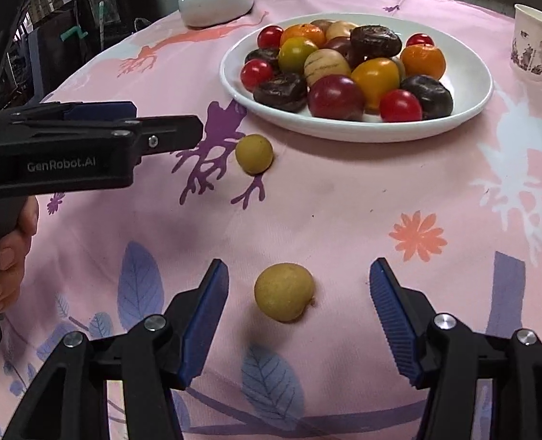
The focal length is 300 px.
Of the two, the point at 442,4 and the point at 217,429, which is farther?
the point at 442,4

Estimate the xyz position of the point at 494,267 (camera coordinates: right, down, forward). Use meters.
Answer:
(0.124, 0.030, 0.130)

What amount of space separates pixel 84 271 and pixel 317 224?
0.163 m

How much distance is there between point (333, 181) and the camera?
0.185m

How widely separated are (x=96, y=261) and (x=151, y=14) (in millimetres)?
1542

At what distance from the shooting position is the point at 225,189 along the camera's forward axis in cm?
19.7

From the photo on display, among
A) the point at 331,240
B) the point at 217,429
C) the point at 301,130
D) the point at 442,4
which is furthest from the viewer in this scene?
the point at 442,4

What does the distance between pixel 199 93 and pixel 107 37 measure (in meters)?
1.527

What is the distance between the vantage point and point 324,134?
17.9cm

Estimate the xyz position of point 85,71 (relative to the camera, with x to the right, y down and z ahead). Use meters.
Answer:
(-0.336, -0.246, 0.396)

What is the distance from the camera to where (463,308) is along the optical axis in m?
0.124

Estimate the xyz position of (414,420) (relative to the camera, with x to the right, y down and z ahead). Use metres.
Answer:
(0.062, 0.094, 0.100)

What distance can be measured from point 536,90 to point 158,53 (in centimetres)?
51.8

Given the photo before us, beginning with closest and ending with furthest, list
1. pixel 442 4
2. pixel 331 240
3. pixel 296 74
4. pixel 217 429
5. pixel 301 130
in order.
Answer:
pixel 217 429 < pixel 331 240 < pixel 301 130 < pixel 296 74 < pixel 442 4

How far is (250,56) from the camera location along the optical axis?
251mm

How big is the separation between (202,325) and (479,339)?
0.287 ft

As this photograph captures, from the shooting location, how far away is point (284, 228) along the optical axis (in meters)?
0.172

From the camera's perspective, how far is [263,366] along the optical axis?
130 mm

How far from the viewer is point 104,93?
1.079 ft

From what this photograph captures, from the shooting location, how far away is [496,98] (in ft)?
0.682

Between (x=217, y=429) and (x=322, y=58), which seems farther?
(x=322, y=58)

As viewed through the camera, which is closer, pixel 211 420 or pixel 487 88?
pixel 211 420
